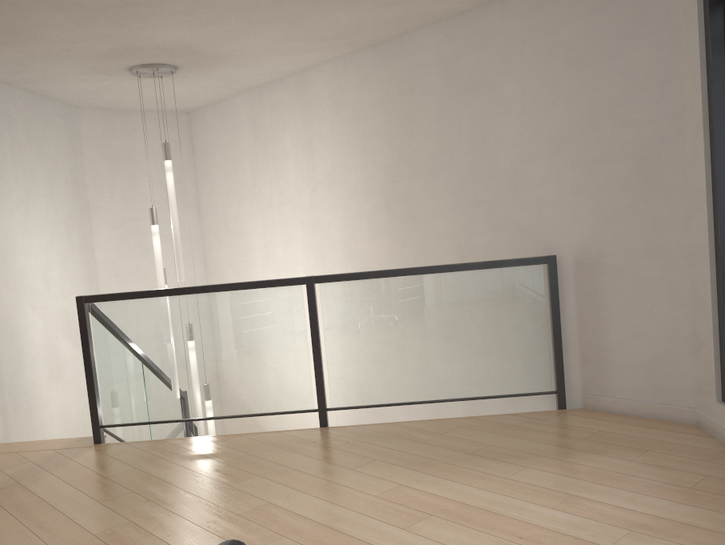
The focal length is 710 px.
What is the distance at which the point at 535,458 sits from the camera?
12.2 ft

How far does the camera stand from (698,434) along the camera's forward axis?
3866 mm

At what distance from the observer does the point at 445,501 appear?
3.27 metres

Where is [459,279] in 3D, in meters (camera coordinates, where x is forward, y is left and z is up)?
(4.57, -0.62, -0.05)

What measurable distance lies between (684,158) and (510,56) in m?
1.37

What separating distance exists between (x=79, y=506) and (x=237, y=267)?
4.06 m

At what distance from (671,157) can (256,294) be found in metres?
2.64

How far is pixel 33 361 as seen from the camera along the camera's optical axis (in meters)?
5.83

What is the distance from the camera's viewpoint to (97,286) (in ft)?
23.5

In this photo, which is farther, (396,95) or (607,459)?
(396,95)

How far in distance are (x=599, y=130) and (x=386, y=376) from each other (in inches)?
79.9

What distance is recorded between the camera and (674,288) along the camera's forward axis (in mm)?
4041

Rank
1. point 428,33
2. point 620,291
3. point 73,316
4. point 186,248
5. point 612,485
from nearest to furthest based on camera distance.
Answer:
1. point 612,485
2. point 620,291
3. point 428,33
4. point 73,316
5. point 186,248

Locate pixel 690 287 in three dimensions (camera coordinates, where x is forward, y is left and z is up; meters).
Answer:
(3.97, -1.84, -0.09)

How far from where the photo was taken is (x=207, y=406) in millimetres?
4725

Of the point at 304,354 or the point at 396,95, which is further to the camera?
the point at 396,95

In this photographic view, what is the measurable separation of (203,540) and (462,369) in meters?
2.10

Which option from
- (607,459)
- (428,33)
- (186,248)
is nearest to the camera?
(607,459)

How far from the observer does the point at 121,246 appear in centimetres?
736

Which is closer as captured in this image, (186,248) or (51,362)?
(51,362)

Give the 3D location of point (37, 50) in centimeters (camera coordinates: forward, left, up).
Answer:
(494, 225, 153)

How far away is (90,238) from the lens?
7113 millimetres

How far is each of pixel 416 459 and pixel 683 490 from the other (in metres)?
1.35
